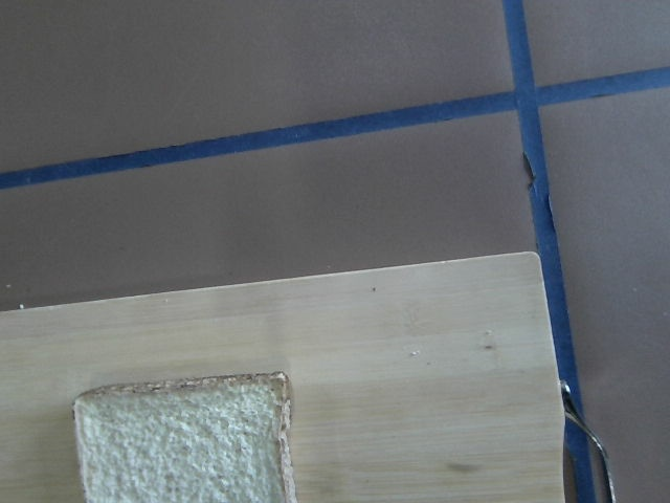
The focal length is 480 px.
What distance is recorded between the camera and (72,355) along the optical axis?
0.856ft

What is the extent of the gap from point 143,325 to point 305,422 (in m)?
0.100

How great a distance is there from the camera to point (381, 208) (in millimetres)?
256

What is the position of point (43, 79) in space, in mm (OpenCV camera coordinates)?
(-175, -102, 289)

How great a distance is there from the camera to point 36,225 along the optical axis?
0.282 metres

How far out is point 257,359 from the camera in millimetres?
247

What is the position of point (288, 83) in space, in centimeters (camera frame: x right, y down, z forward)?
(-2.7, -9.2, 26.8)

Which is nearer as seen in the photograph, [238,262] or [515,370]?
[515,370]

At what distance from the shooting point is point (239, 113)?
0.271 metres

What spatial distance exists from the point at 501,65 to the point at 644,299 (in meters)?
0.138

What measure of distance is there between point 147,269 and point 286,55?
143 millimetres

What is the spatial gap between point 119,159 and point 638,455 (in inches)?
12.30

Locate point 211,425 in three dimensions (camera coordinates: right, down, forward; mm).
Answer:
(-61, 87, 239)

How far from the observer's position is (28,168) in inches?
11.25

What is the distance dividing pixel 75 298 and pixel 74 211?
0.050 meters

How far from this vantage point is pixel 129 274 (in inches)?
10.70

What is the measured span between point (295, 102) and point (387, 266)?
4.09 inches

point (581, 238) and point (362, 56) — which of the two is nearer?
point (581, 238)

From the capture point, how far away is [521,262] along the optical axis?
23.6 cm

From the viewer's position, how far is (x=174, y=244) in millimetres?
270
